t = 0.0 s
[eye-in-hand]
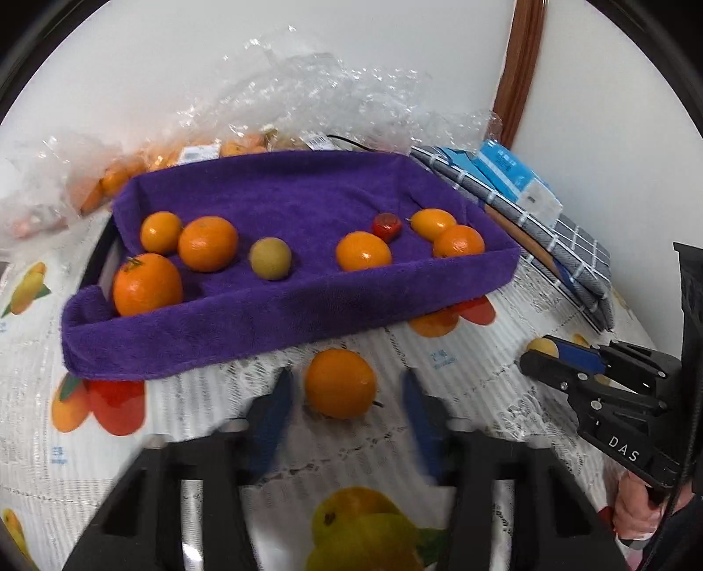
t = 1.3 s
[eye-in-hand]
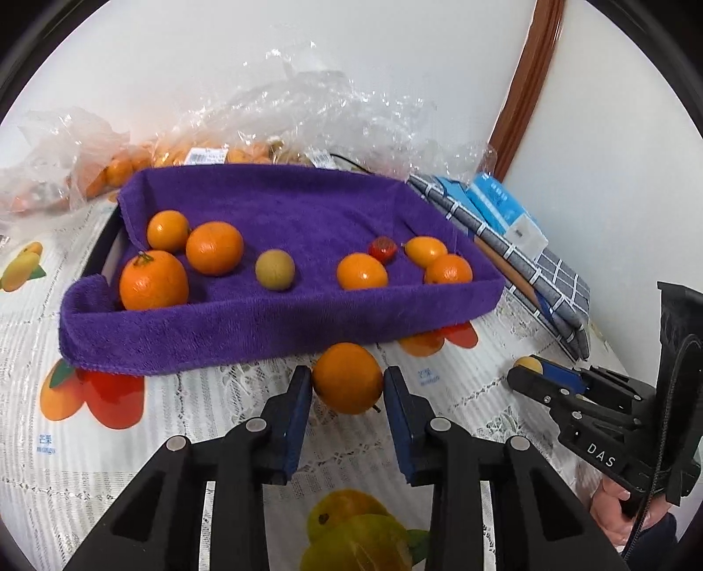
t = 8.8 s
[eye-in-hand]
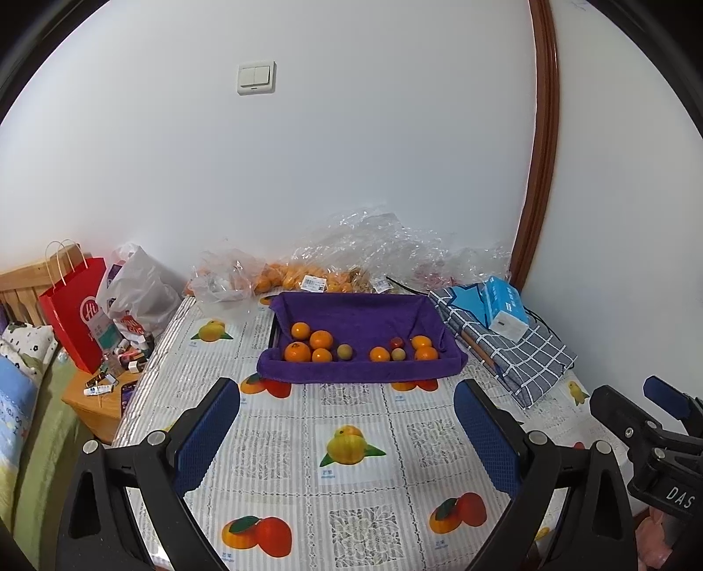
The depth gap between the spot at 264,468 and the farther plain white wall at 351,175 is 317 millimetres.
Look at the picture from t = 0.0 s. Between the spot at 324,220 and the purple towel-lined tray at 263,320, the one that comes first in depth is the purple towel-lined tray at 263,320.
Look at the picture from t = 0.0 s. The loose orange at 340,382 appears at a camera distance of 109 millimetres.
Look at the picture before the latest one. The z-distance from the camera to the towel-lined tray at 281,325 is 133 millimetres.
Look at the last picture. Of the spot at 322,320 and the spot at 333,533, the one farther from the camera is the spot at 322,320.
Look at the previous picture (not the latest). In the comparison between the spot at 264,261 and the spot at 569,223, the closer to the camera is the spot at 264,261.
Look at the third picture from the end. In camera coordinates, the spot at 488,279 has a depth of 188 millimetres.
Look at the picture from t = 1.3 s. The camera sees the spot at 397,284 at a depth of 217 millimetres.
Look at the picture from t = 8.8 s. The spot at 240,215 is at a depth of 622 millimetres.
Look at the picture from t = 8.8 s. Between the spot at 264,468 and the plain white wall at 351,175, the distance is 621 millimetres.
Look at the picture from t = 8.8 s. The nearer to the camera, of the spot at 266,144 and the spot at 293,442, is the spot at 293,442.
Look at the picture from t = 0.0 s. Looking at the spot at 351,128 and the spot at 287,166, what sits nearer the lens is the spot at 287,166.
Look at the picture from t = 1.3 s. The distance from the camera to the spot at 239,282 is 172 millimetres.
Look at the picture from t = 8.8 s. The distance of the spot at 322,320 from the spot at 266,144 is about 433 millimetres.
